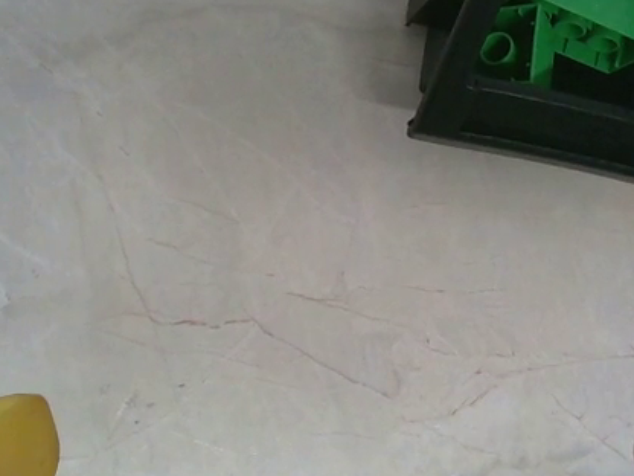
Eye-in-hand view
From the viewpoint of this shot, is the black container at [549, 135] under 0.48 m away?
Yep
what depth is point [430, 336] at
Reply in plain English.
Depth: 0.235 m.
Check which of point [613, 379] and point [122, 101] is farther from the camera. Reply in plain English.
Point [613, 379] is farther.
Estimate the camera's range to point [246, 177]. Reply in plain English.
0.223 m or so.
